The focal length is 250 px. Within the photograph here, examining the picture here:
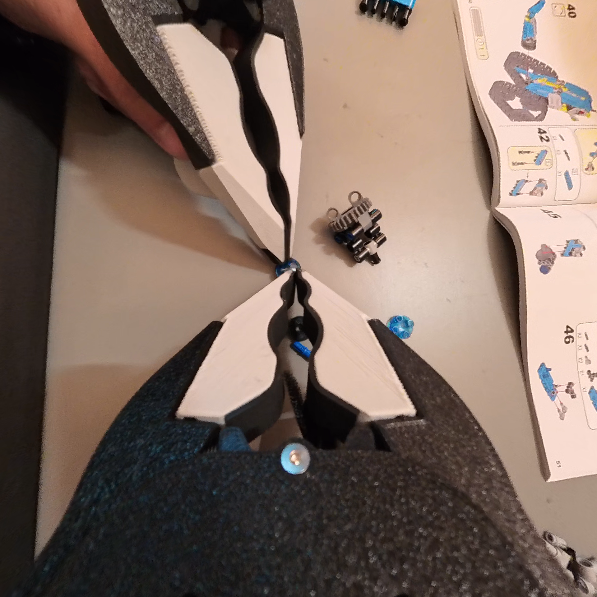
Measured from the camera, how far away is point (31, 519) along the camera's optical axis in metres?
0.132

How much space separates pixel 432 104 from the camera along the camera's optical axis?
19.0 cm

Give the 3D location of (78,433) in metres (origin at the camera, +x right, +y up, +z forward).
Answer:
(-0.125, -0.077, 0.142)

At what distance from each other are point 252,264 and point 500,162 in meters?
0.186

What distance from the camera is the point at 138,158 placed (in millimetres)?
166

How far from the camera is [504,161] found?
6.89 inches

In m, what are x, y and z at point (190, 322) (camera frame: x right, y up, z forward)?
(-0.067, -0.015, 0.155)

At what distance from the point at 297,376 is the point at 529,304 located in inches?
6.27

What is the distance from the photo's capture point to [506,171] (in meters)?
0.175

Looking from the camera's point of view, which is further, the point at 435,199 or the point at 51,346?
the point at 435,199

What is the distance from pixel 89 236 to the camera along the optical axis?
15.6 cm

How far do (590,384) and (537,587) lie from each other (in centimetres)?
21.0

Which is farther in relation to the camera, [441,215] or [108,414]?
[441,215]

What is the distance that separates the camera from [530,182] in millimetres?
177

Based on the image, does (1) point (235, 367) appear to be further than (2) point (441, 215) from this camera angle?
No

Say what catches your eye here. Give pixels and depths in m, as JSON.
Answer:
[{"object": "loose blue round plate", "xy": [400, 326], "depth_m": 0.164}, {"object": "open instruction booklet", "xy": [549, 258], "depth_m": 0.165}, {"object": "blue pin", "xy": [300, 348], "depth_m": 0.154}]

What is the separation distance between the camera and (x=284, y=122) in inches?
4.83

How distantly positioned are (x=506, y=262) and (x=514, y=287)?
0.018 metres
